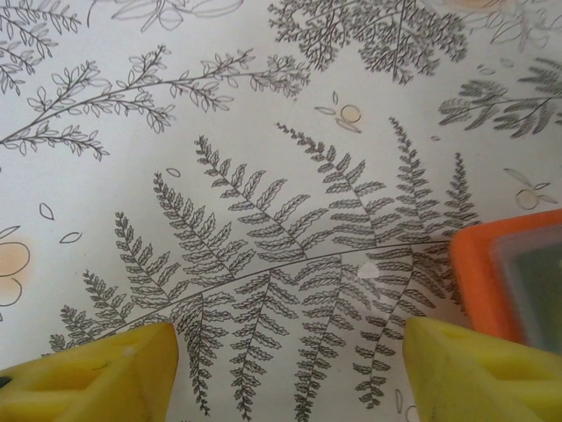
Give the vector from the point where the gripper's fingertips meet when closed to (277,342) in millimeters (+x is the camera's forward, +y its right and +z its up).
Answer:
(15, -4, -7)

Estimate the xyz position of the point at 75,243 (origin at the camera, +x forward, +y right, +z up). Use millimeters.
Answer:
(110, -68, -11)

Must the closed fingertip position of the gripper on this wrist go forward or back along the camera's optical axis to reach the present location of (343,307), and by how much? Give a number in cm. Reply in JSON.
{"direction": "forward", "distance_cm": 1.9}

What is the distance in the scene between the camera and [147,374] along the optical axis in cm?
7.6

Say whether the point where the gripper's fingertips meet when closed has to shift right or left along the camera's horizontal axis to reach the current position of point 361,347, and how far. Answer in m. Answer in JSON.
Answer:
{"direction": "right", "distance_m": 0.023}

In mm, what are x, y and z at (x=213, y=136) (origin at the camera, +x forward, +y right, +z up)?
(122, -25, 27)

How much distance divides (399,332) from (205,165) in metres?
0.087

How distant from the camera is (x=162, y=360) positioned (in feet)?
0.275

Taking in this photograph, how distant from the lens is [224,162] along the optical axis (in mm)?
121

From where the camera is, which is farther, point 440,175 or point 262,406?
point 440,175

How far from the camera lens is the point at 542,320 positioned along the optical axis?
0.277ft

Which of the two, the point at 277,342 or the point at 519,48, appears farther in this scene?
the point at 519,48

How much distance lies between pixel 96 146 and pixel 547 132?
0.561 feet

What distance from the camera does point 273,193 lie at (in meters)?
0.120

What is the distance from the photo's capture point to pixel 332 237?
11.8 centimetres

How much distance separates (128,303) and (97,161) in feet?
0.163

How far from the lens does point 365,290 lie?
4.52 inches

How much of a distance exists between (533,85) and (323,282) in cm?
11.9

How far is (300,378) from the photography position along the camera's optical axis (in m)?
0.107

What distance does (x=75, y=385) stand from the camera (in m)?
0.073

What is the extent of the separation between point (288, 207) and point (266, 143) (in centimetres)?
2.5

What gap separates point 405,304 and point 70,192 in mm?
119

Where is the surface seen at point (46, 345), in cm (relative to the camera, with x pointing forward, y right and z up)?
(10.3, -7.2, -4.1)

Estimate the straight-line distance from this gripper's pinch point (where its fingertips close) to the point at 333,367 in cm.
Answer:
2.5

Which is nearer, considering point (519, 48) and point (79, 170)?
point (79, 170)
